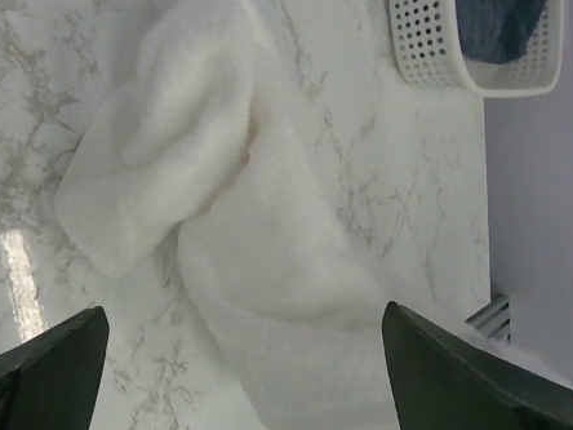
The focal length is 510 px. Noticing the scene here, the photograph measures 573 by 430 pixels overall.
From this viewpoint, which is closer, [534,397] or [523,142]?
[534,397]

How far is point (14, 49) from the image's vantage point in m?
0.300

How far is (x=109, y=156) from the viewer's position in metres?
0.323

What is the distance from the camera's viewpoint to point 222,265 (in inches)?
12.68

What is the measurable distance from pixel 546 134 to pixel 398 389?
78.5 centimetres

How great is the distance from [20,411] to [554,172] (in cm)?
86.1

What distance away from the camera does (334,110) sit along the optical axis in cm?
53.0

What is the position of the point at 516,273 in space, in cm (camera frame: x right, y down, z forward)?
(38.6, 9.9, 87.5)

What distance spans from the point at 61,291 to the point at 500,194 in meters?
0.746

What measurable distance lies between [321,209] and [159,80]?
121mm

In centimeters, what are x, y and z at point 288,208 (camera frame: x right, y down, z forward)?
(0.1, -0.3, 30.0)

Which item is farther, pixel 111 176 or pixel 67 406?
pixel 111 176

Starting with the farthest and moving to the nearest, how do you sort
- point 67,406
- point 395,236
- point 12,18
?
point 395,236 > point 12,18 > point 67,406

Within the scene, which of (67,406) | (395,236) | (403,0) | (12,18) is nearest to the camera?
(67,406)

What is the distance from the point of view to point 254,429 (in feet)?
1.486

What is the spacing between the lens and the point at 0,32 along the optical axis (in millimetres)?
294

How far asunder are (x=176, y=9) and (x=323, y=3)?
0.828 ft

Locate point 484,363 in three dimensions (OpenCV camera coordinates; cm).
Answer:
(3.8, 2.8, 9.7)

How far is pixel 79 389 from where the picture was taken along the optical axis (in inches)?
4.57

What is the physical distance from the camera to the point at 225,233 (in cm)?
31.5

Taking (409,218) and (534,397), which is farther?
(409,218)

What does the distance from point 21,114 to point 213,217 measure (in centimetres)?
13.4

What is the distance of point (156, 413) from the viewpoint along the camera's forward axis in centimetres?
37.6
